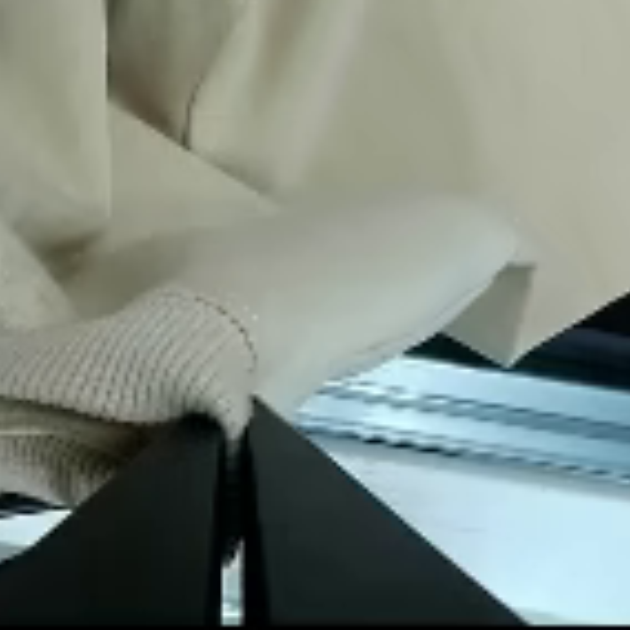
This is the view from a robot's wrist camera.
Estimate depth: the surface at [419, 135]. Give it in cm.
It's roughly 38.1cm from the lens.
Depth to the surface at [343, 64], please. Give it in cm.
Its depth is about 36.8cm.
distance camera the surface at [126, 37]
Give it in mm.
About 343mm from the camera.
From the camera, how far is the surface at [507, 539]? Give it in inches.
17.5in or so.
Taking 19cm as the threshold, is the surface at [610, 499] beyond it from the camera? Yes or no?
yes
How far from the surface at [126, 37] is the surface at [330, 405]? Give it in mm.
Roughly 167mm.
